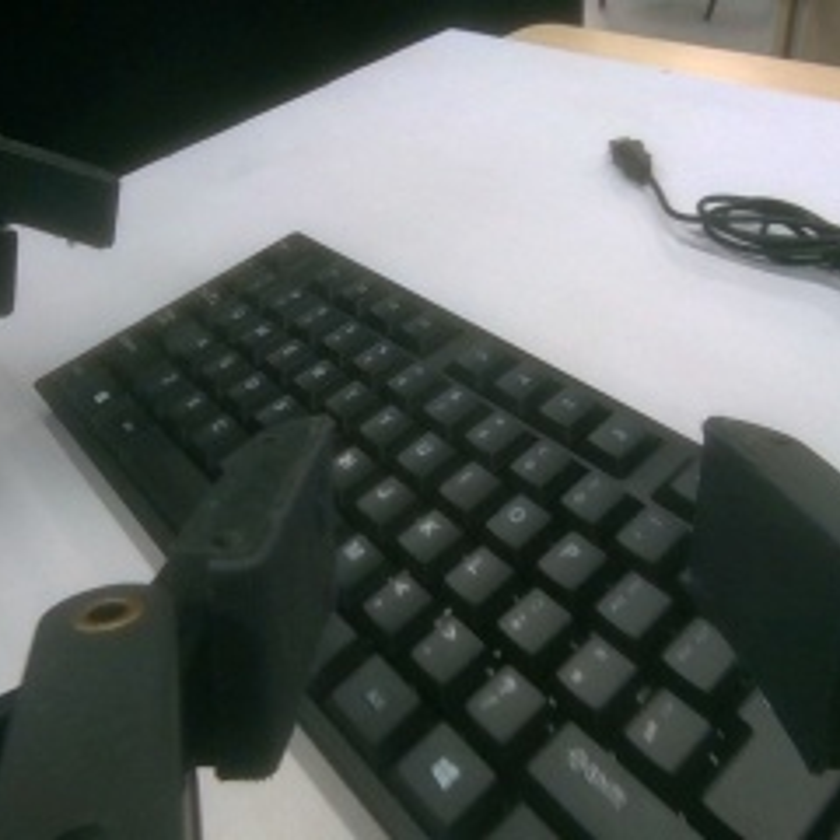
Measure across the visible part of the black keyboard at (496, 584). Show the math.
Physical span ≈ 12.6 cm
Edges: (308, 734), (681, 438)
Apparent span = √((681 − 308)² + (734 − 438)²) = 476 px
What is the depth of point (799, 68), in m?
0.50
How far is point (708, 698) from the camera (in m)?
0.16
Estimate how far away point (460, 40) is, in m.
0.57
